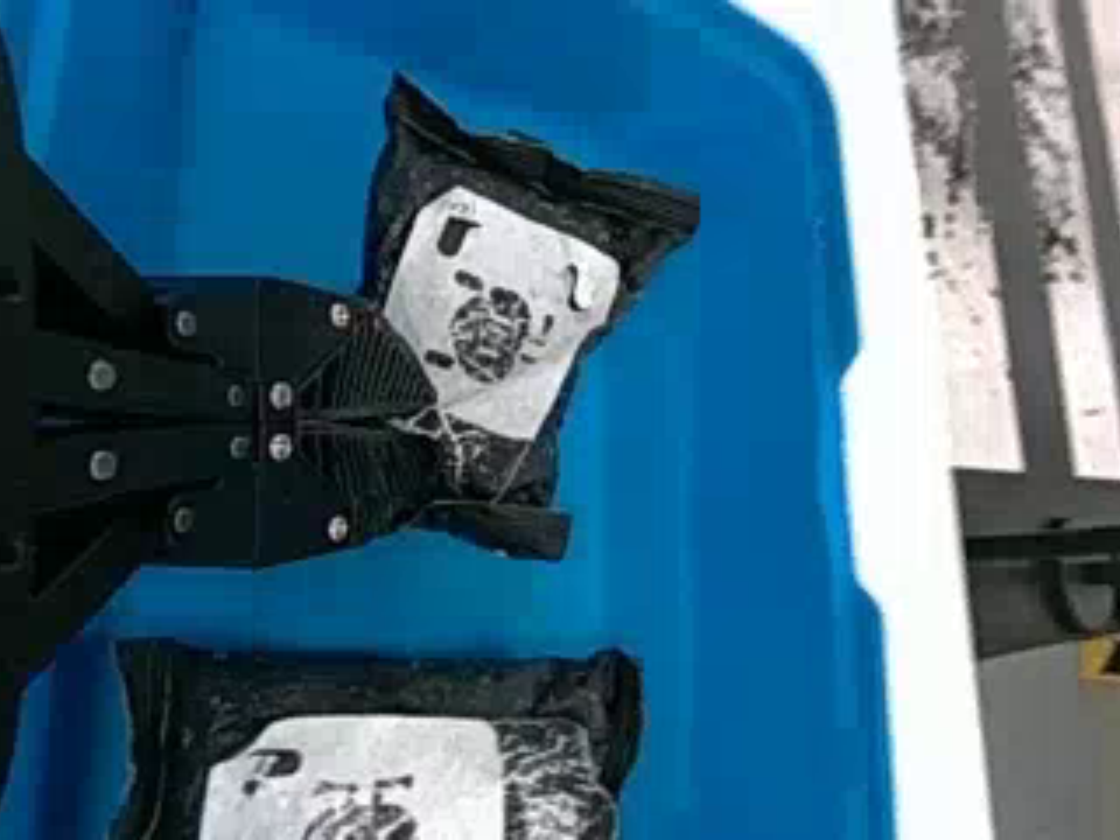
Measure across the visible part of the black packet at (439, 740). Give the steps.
True size ~ 12.4 cm
Opposite edges: (134, 740), (638, 740)
Apparent size = 638 - 134 = 504 px
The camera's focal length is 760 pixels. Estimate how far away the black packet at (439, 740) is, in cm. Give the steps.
Depth = focal length * true size / apparent size = 760 * 12.4 / 504 = 18.7 cm
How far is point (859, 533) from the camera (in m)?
0.368
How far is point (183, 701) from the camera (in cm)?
17.2
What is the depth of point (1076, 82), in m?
2.873
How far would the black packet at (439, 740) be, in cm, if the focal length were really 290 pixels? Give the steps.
Depth = focal length * true size / apparent size = 290 * 12.4 / 504 = 7.1 cm
